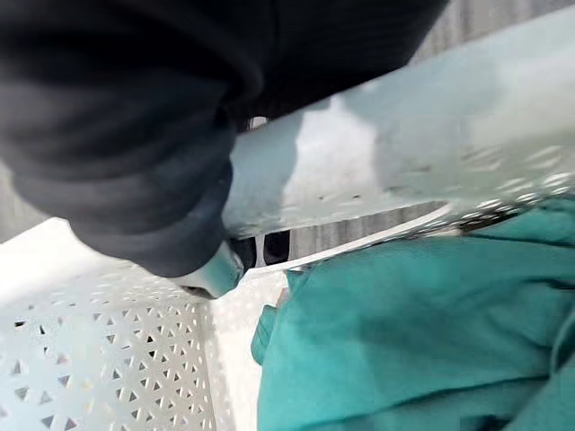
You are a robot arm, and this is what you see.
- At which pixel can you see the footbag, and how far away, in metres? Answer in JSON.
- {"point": null, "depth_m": null}
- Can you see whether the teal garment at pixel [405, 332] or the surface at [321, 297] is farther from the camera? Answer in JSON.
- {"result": "surface at [321, 297]"}
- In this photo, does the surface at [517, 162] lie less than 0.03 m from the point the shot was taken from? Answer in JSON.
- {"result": false}
